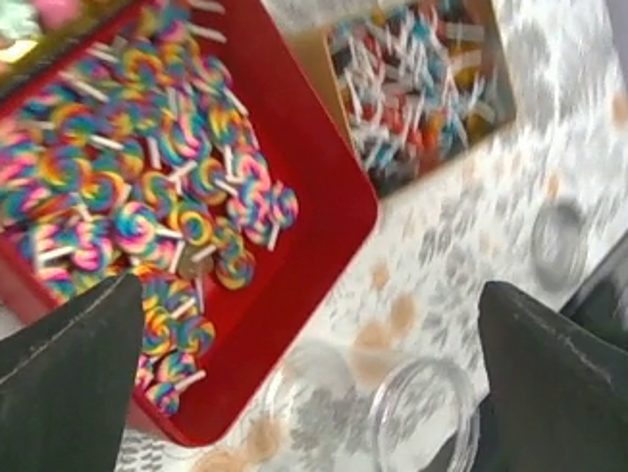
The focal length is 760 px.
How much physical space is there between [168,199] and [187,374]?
0.094 meters

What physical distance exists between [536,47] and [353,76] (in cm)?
28.0

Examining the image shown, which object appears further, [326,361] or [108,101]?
[326,361]

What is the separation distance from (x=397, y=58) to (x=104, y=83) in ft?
0.751

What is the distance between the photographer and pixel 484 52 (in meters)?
0.570

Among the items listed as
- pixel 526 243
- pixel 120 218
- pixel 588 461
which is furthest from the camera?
pixel 526 243

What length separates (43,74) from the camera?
0.308 meters

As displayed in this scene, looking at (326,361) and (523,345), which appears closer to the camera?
(523,345)

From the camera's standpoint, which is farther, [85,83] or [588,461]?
[85,83]

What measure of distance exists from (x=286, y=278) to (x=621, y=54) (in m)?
0.590

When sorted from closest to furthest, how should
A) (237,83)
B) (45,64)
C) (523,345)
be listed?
(523,345), (45,64), (237,83)

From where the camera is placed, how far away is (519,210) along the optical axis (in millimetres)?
668

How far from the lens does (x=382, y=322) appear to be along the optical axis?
1.768 feet

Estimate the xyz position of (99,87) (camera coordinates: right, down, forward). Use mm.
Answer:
(-105, -73, 368)

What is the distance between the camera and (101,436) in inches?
5.05

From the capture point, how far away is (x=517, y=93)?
671 mm

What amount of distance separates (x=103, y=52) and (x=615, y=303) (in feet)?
2.031

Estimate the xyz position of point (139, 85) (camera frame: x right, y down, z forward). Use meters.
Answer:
(-0.089, -0.077, 0.383)

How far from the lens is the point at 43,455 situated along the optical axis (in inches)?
4.00

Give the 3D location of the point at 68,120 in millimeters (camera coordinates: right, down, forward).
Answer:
(-117, -55, 357)

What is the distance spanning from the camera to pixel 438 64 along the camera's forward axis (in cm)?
55.4

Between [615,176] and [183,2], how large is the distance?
57.1cm

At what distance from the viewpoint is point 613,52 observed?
0.807 meters
